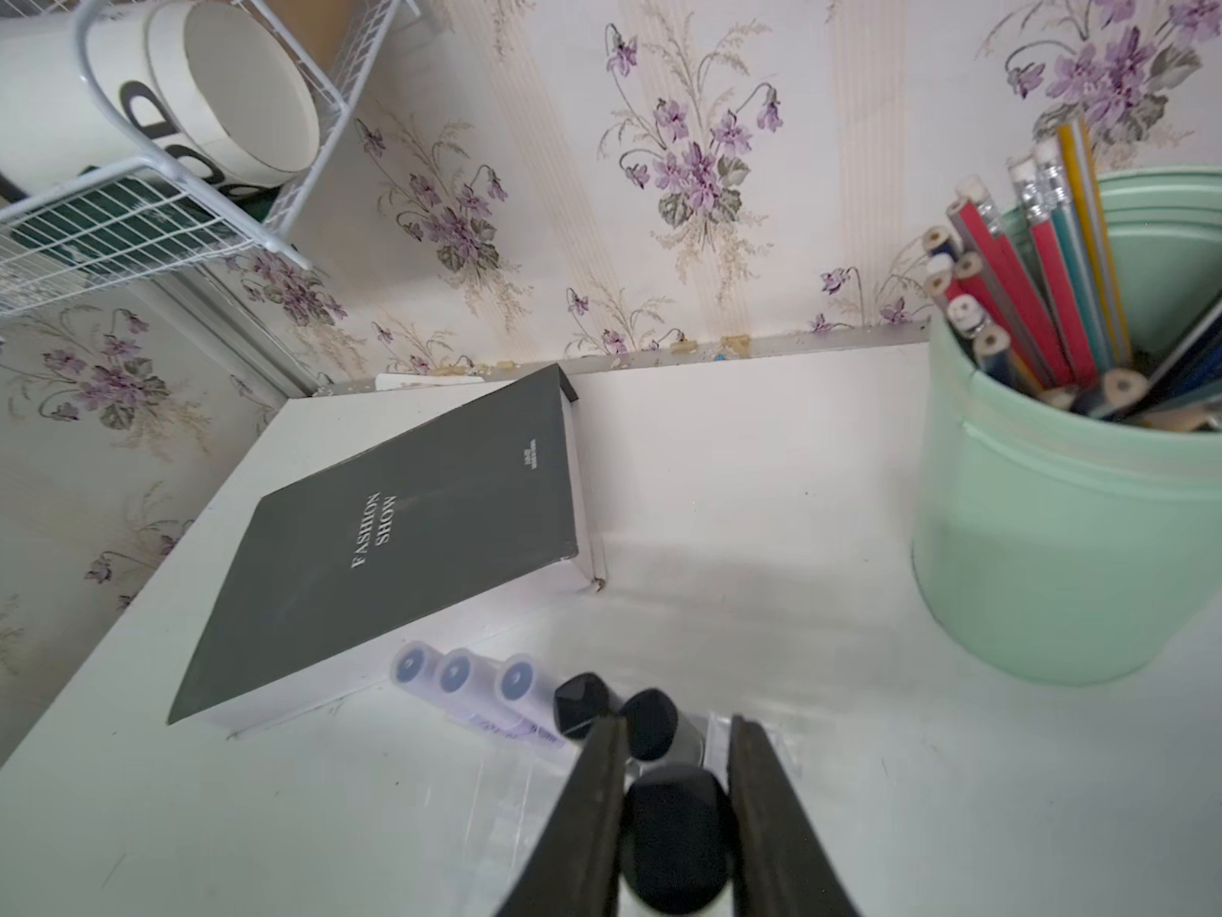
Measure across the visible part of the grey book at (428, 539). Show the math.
Actual span ≈ 27.5 cm
Edge pixels: (198, 643), (578, 472)
Apparent span = √((578 − 198)² + (643 − 472)²) = 417 px
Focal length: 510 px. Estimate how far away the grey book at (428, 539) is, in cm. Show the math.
Depth = focal length × actual span / apparent span = 510 × 27.5 / 417 = 33.6 cm
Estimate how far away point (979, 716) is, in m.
0.22
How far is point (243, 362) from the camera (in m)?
0.58
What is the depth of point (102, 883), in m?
0.30
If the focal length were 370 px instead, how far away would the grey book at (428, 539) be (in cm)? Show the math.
Depth = focal length × actual span / apparent span = 370 × 27.5 / 417 = 24.4 cm
